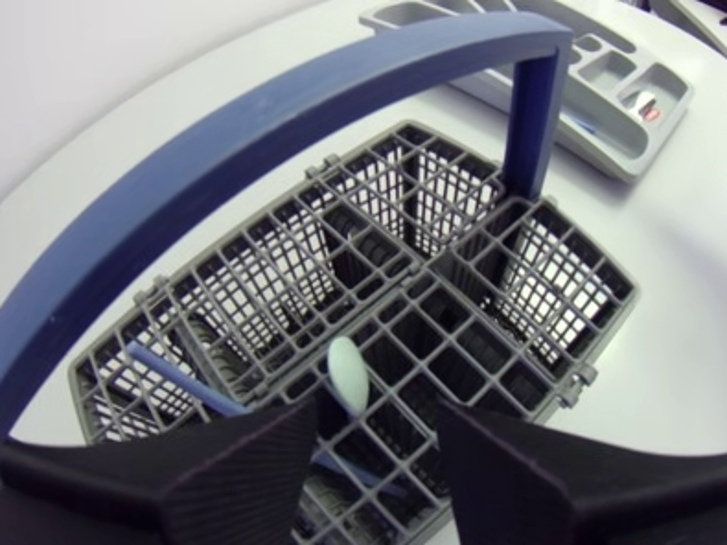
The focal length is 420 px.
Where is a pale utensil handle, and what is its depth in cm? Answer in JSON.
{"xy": [345, 378], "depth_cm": 13.1}
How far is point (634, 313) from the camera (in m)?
0.28
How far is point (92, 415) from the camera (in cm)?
14.8
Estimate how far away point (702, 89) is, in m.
0.44
